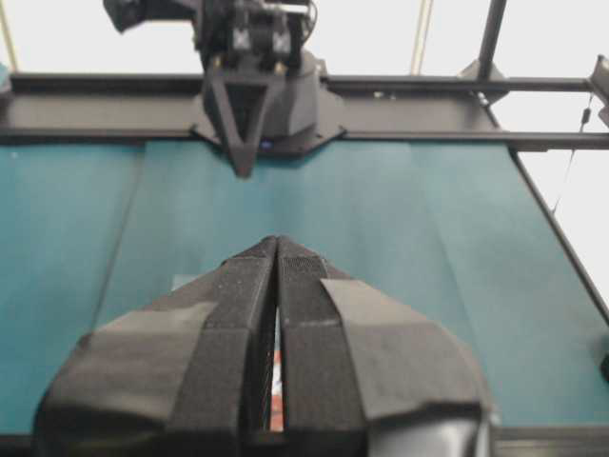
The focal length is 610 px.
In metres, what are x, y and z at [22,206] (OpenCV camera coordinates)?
(-0.309, -0.021, 0.687)

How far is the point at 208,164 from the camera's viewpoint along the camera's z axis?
2.520ft

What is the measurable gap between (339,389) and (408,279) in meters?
0.539

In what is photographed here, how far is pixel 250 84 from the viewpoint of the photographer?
18.99 inches

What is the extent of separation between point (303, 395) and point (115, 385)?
21 mm

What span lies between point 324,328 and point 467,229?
61.3 centimetres

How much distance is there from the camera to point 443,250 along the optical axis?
24.95 inches

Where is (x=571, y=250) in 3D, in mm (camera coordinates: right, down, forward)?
(290, 27, 631)

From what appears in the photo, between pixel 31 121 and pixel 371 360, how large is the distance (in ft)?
2.887

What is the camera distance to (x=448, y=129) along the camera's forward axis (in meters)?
0.866

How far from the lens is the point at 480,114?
911 mm

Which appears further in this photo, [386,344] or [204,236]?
[204,236]

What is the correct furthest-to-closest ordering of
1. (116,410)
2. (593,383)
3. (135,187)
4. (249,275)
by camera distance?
(135,187)
(593,383)
(249,275)
(116,410)

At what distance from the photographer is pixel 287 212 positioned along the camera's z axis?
68.4 cm

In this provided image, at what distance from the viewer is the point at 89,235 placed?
64.5cm

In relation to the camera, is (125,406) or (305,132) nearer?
(125,406)

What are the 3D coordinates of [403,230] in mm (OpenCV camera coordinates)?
(120, 7, 661)

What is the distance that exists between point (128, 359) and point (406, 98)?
0.926m

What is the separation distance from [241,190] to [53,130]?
11.47 inches

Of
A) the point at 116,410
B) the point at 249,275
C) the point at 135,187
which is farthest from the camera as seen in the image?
the point at 135,187

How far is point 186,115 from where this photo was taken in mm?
875

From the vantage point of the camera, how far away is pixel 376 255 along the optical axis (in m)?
0.624
